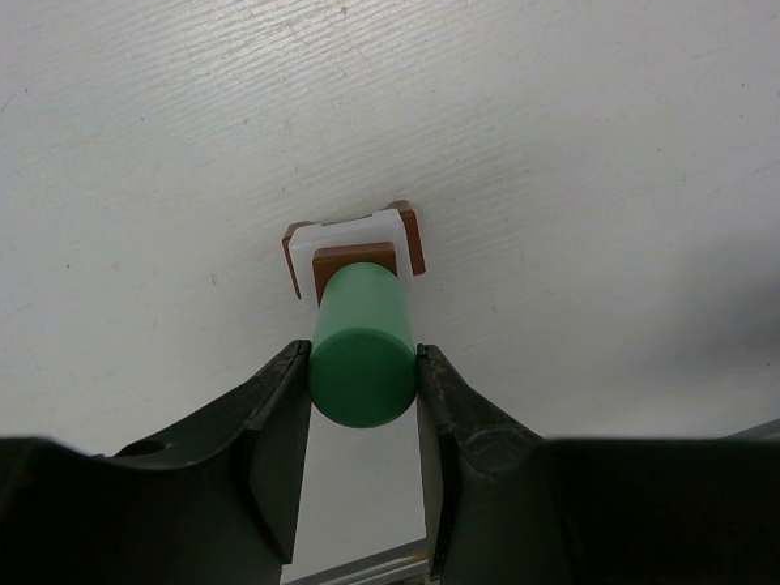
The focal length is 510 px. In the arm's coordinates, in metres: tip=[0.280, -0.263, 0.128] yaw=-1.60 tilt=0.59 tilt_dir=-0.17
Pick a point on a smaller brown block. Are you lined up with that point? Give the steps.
Smaller brown block: pixel (331, 259)
Spot straight below the gripper: (364, 355)
Error right in the picture ≈ -0.010 m
Error up in the picture ≈ 0.019 m
Picture right, in the arm's axes = (cos(yaw), sin(yaw)) = (cos(-1.60), sin(-1.60)) = (-0.029, -1.000)
Picture up, in the arm's axes = (-sin(yaw), cos(yaw)) = (1.000, -0.029)
Move = error right · picture right + error up · picture up = -0.010 · (-0.029, -1.000) + 0.019 · (1.000, -0.029) = (0.019, 0.009) m
New position = tip + move = (0.280, -0.263) + (0.019, 0.009) = (0.299, -0.254) m
Length of the move = √(0.019² + 0.009²) = 0.021 m
Lined up (within 0.02 m)? 0.021 ≥ 0.02, so no
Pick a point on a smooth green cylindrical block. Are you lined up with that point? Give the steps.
Smooth green cylindrical block: pixel (362, 361)
Spot straight below the gripper: (364, 355)
Error right in the picture ≈ -0.001 m
Error up in the picture ≈ 0.006 m
Picture right, in the arm's axes = (cos(yaw), sin(yaw)) = (cos(-1.60), sin(-1.60)) = (-0.029, -1.000)
Picture up, in the arm's axes = (-sin(yaw), cos(yaw)) = (1.000, -0.029)
Move = error right · picture right + error up · picture up = -0.001 · (-0.029, -1.000) + 0.006 · (1.000, -0.029) = (0.006, 0.001) m
New position = tip + move = (0.280, -0.263) + (0.006, 0.001) = (0.286, -0.262) m
Length of the move = √(0.006² + 0.001²) = 0.006 m
Lined up (within 0.02 m)? 0.006 < 0.02, so yes
